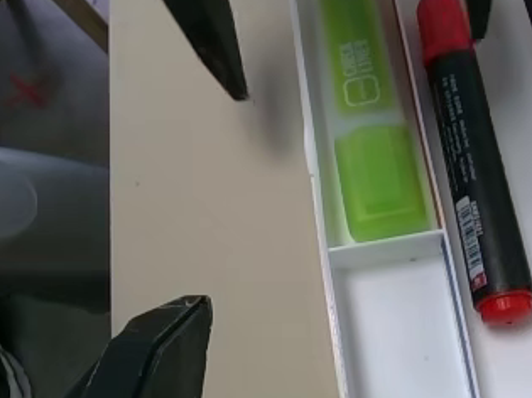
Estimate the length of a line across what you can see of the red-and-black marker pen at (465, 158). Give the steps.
Physical size ≈ 1.7 cm
Edge pixels: (445, 163), (498, 151)
Apparent size = √((498 - 445)² + (163 - 151)²) = 54 px
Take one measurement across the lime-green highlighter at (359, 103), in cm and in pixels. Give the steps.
Physical size ≈ 2.5 cm
Edge pixels: (326, 110), (397, 97)
Apparent size = √((397 - 326)² + (110 - 97)²) = 72 px
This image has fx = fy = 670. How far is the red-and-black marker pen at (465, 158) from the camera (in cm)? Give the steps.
Distance = focal length × physical size / apparent size = 670 × 1.7 / 54 = 21.1 cm
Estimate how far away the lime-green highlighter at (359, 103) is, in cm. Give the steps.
Distance = focal length × physical size / apparent size = 670 × 2.5 / 72 = 23.3 cm
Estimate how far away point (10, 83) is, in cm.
122.1
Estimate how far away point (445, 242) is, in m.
0.201
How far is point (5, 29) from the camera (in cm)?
127.2
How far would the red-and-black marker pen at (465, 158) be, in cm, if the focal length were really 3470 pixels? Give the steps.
Distance = focal length × physical size / apparent size = 3470 × 1.7 / 54 = 109.2 cm
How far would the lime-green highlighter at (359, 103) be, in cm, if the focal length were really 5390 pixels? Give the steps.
Distance = focal length × physical size / apparent size = 5390 × 2.5 / 72 = 187.2 cm
